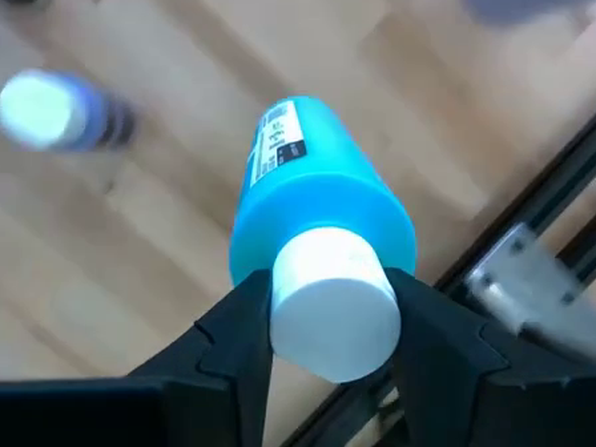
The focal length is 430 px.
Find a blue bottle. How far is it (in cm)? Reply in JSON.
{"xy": [322, 229], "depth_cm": 10.1}
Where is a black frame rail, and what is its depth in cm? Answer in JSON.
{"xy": [319, 439], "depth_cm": 29.1}
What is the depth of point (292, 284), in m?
0.086
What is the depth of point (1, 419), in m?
0.034
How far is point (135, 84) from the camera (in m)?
0.262
